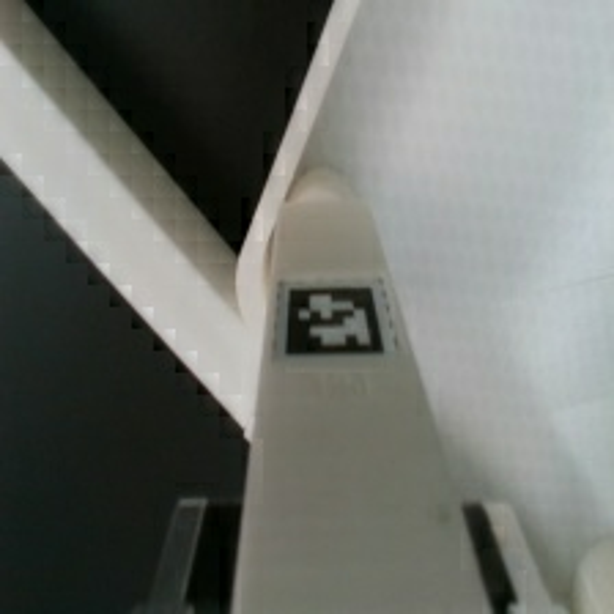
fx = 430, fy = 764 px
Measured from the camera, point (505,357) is 0.18 meters away.
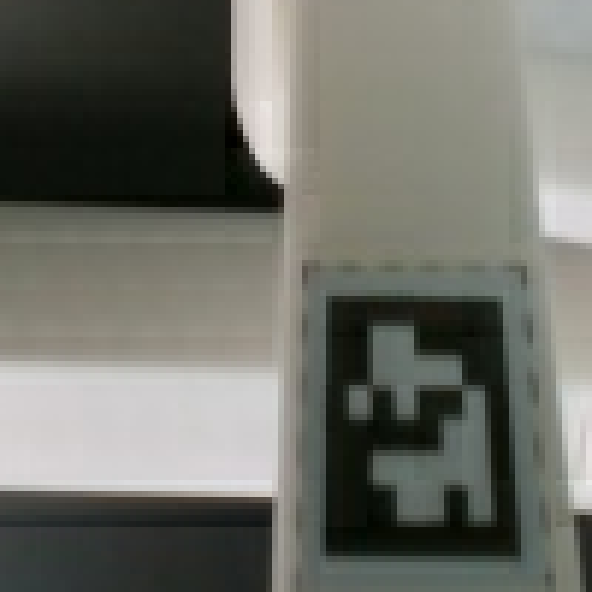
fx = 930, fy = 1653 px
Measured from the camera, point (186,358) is 0.19 meters away.
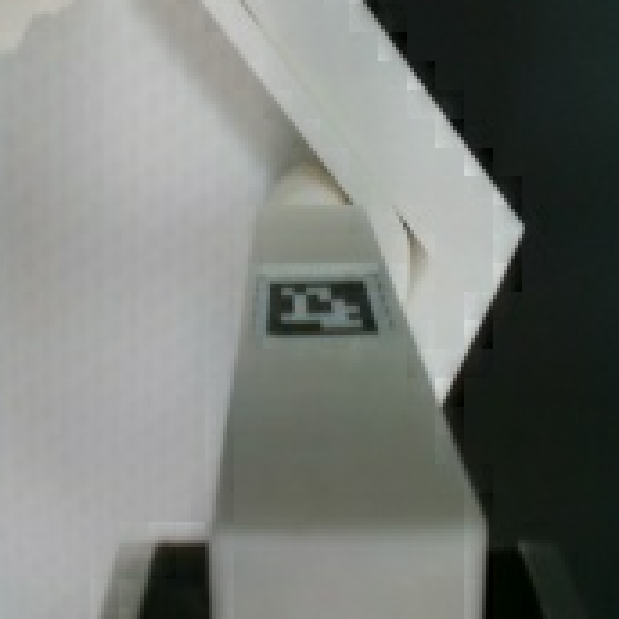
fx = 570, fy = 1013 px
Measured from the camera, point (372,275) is 0.12 meters away.
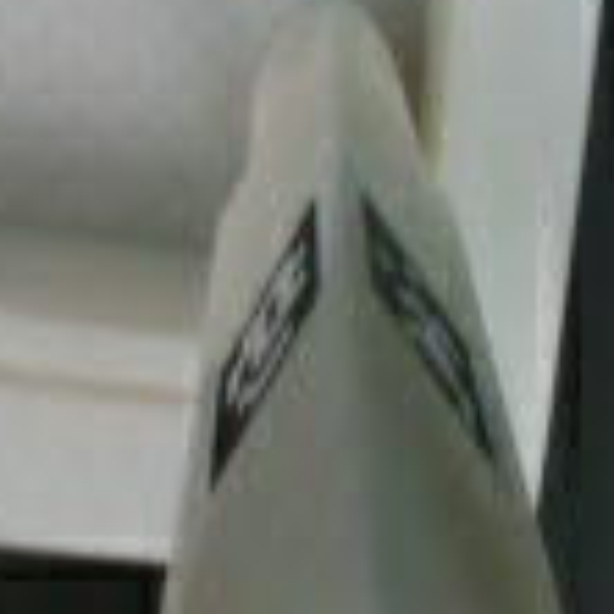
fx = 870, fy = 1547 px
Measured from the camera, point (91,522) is 0.18 meters away.
